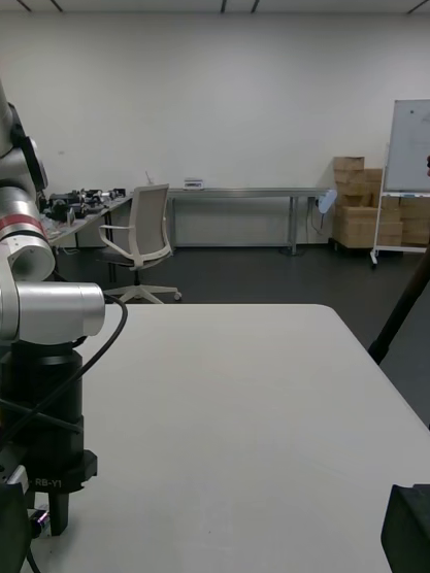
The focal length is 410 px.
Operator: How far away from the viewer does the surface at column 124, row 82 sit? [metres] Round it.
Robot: That's 4.81 metres.
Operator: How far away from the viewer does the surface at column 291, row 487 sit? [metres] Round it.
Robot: That's 0.51 metres.
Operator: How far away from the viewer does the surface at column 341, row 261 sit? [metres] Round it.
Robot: That's 4.88 metres.
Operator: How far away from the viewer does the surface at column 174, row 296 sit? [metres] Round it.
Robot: That's 3.60 metres.
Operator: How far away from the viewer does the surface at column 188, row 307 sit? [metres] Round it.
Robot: That's 1.19 metres.
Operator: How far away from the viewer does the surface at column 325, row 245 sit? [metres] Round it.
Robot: That's 5.52 metres.
